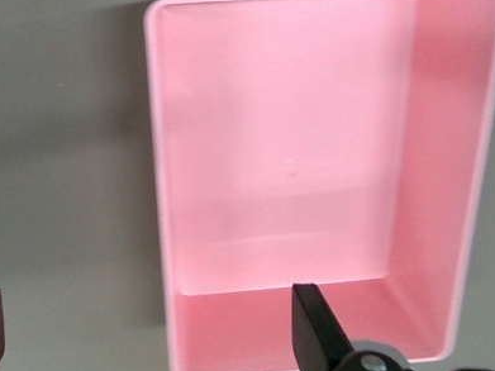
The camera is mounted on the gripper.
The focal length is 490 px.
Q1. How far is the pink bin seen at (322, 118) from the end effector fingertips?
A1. 32.0 cm.

